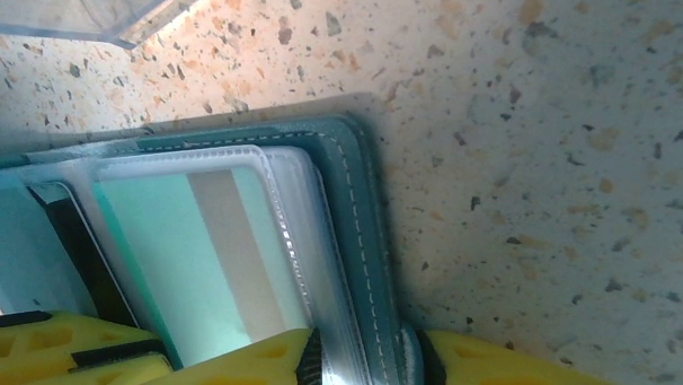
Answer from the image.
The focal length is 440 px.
I need to move sideways to line up with the card holder at pixel (351, 183), and the move is 0.3cm to the left.
Looking through the camera, the card holder at pixel (351, 183) is about 7.7cm away.
